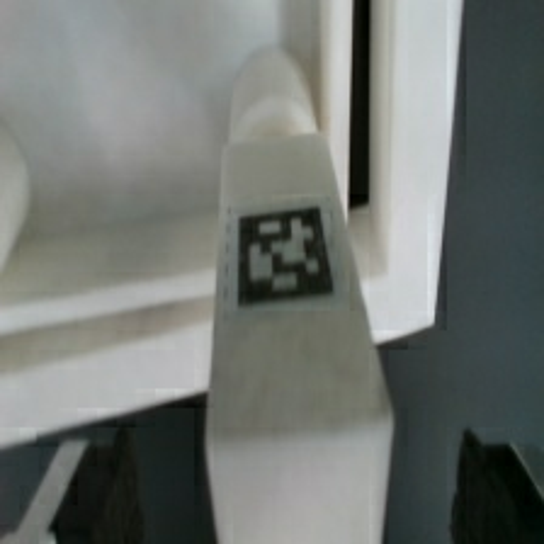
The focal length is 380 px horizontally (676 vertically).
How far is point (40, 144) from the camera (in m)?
0.151
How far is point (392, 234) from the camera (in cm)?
14.4
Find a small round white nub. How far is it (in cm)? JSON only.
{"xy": [273, 98], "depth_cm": 12.4}
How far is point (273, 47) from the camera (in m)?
0.144
